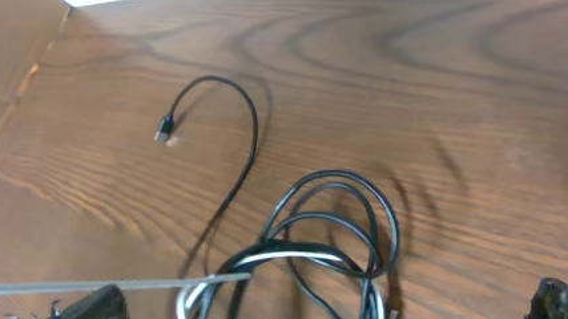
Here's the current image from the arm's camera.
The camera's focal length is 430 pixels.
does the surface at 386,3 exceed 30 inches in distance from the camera Nope.
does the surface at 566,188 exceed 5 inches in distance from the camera Yep.
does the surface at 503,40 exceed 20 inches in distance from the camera Nope.
